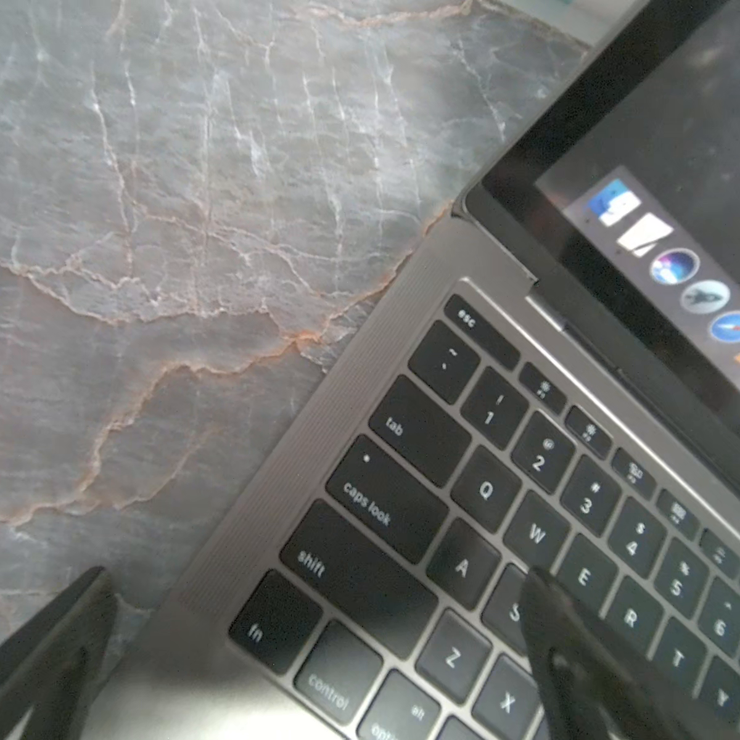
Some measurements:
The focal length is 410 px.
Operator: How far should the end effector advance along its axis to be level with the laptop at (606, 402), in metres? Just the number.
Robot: 0.043
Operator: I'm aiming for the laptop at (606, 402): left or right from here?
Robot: right
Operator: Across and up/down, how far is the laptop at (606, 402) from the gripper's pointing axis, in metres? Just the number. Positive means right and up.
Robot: 0.088, 0.021
